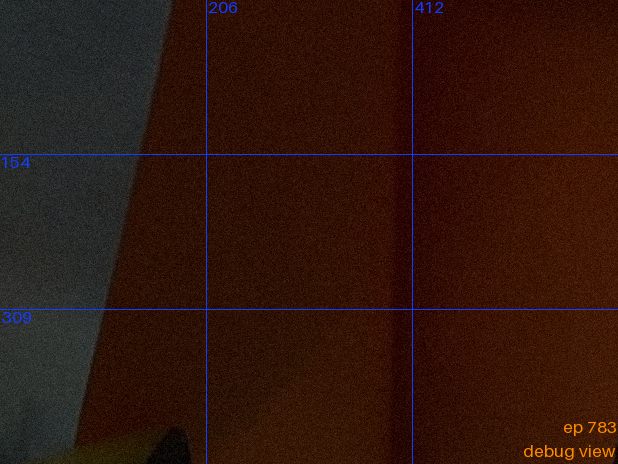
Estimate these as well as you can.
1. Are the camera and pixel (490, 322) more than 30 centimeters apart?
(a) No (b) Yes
(a) No
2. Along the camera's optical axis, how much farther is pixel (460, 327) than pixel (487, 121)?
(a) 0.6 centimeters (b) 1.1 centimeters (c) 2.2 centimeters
(c) 2.2 centimeters
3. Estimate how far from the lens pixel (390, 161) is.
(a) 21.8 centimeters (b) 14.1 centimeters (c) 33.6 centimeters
(b) 14.1 centimeters
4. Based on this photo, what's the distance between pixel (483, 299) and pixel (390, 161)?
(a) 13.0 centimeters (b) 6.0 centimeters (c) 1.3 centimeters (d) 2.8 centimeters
(d) 2.8 centimeters
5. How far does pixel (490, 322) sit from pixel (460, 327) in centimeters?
0.7 centimeters
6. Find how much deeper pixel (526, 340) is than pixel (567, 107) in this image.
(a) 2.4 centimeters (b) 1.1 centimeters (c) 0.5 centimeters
(a) 2.4 centimeters
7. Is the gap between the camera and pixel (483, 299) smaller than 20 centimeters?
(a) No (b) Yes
(b) Yes
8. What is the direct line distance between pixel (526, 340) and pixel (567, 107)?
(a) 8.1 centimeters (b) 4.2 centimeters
(b) 4.2 centimeters
